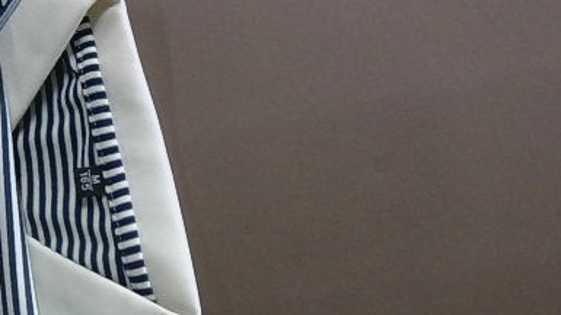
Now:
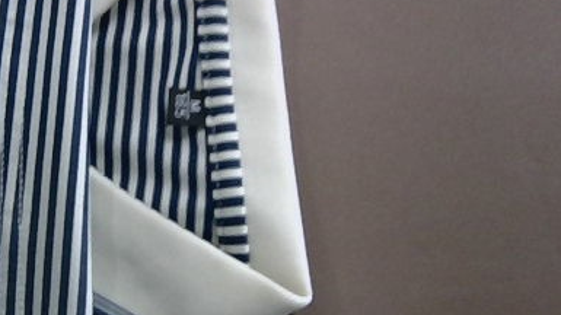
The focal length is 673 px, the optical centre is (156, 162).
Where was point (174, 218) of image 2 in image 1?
[94, 266]
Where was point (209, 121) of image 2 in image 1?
[107, 189]
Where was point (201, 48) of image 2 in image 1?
[94, 133]
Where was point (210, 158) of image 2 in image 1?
[112, 218]
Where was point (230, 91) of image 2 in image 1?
[120, 163]
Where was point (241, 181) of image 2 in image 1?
[137, 233]
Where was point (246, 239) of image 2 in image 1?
[147, 277]
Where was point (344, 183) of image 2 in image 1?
[225, 216]
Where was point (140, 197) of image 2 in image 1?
[70, 254]
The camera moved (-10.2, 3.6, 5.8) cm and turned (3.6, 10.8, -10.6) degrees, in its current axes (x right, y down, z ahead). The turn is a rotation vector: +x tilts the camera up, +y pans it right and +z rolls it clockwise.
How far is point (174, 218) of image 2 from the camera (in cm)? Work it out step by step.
Same point in image 1: (94, 266)
Lens distortion: small
Without the rotation = (94, 266) rotated by (-3.6, -10.8, 10.6) degrees = (-62, 289)
Disparity in x = -62 − 174 = -236 px
Pixels from centre = -62 − 156 = -218 px
Depth = (focal length × move right − pixels from centre × move ahead) / disparity = (673 × (-10.2) − (-218) × 5.8) / (-236) = (-6864.6 − (-1264.4)) / (-236) = -5600.2 / (-236) = 23.7 cm
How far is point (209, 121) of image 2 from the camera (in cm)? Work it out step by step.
Same point in image 1: (107, 189)
Lens distortion: small
Without the rotation = (107, 189) rotated by (-3.6, -10.8, 10.6) degrees = (-32, 211)
Disparity in x = -32 − 209 = -241 px
Pixels from centre = -32 − 156 = -188 px
Depth = (focal length × move right − pixels from centre × move ahead) / disparity = (673 × (-10.2) − (-188) × 5.8) / (-241) = (-6864.6 − (-1090.4)) / (-241) = -5774.2 / (-241) = 24.0 cm
